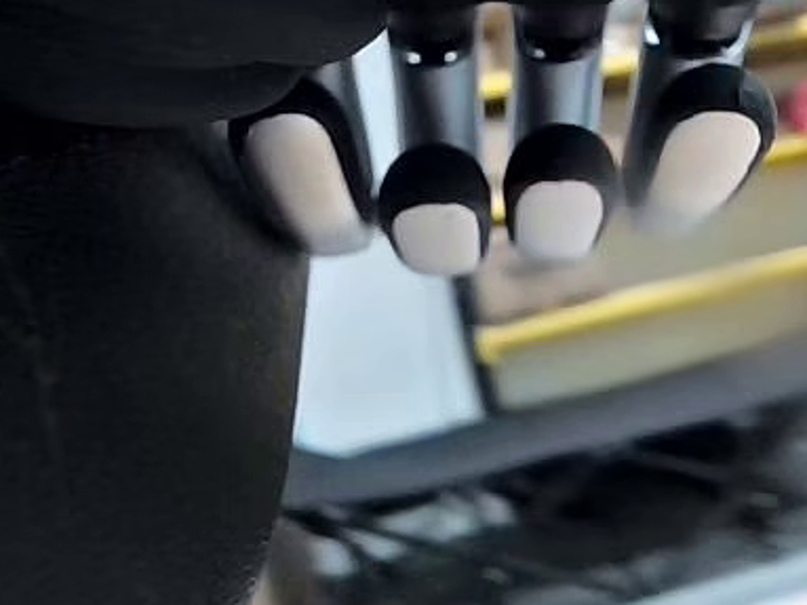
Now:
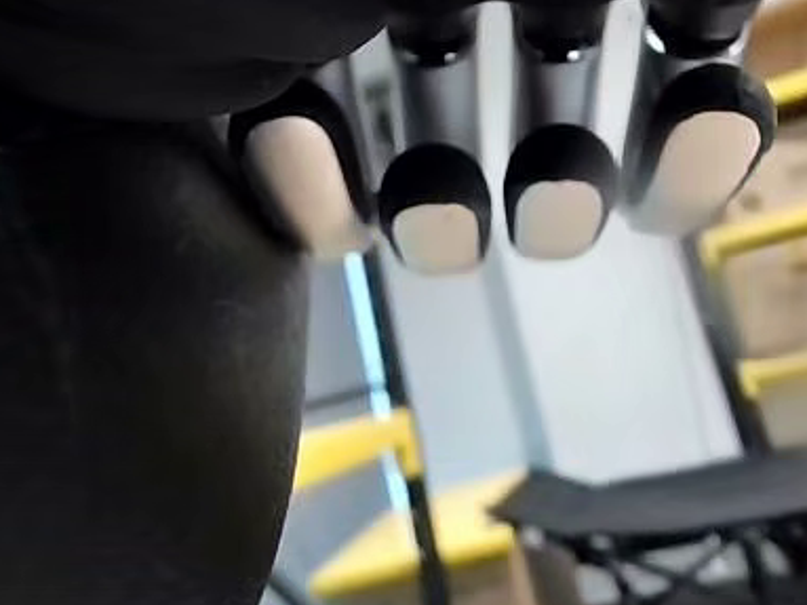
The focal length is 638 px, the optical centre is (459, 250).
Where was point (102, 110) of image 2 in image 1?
on the gripper
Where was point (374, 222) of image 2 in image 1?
on the gripper
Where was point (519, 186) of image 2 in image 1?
on the gripper
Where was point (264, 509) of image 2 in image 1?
on the gripper
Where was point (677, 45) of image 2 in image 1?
on the gripper
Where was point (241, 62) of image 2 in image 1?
on the gripper
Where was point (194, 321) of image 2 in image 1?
on the gripper
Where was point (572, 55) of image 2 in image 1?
on the gripper
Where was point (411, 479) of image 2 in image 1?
hidden
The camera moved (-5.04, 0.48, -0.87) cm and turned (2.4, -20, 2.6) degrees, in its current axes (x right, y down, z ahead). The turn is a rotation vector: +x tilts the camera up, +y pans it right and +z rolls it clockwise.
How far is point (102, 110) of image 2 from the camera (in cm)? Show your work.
Match in image 1: it moves with the camera, so can't triangulate
Depth by eye: about 6.8 cm
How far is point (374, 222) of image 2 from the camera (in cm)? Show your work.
Match in image 1: it moves with the camera, so can't triangulate
Depth by eye: about 10.9 cm
